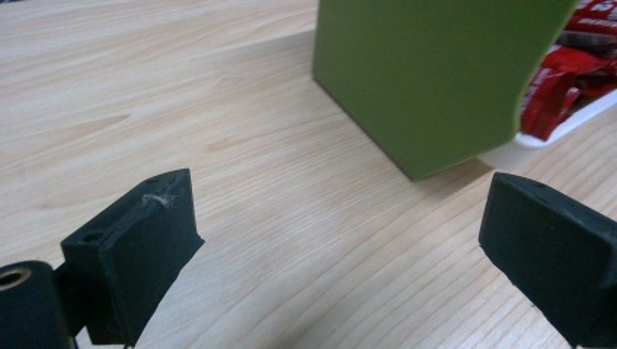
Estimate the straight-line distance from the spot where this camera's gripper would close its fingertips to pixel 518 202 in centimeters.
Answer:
5.8

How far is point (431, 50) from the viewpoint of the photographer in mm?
147

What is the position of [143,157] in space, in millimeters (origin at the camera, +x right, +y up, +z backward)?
(-101, 10, -191)

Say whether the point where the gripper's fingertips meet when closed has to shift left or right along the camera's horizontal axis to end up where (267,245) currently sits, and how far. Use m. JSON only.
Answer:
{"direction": "left", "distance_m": 0.031}

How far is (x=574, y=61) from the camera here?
0.138 m

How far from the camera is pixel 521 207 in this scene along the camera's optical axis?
67mm

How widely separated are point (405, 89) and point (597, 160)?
0.536ft

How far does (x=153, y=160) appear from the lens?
7.50 inches

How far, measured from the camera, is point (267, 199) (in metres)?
0.181

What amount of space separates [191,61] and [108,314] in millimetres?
232

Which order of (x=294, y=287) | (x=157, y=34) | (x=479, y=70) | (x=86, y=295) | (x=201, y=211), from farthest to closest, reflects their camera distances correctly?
(x=157, y=34), (x=201, y=211), (x=294, y=287), (x=479, y=70), (x=86, y=295)

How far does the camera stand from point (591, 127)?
0.244m

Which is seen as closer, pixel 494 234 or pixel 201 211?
pixel 494 234

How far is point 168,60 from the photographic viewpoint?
252 millimetres

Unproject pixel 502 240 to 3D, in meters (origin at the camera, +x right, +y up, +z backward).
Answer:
(0.046, -0.016, -0.074)

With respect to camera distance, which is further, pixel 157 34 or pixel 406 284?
pixel 157 34

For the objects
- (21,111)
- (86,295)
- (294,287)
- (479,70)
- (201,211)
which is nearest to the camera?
(86,295)

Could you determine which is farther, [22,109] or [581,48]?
[22,109]

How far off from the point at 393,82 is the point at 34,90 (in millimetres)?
242

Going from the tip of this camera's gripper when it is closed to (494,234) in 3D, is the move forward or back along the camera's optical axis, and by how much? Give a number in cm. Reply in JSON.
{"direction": "back", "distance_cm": 3.6}

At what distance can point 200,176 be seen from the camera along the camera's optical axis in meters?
0.187

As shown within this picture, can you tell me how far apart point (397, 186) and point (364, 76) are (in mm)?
71

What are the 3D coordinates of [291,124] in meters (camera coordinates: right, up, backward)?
(-0.012, 0.035, -0.219)

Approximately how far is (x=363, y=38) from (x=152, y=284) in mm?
167

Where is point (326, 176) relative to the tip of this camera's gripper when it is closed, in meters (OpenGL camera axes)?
(0.001, 0.006, -0.081)

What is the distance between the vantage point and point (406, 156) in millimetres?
190

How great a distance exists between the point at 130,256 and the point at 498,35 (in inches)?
5.52
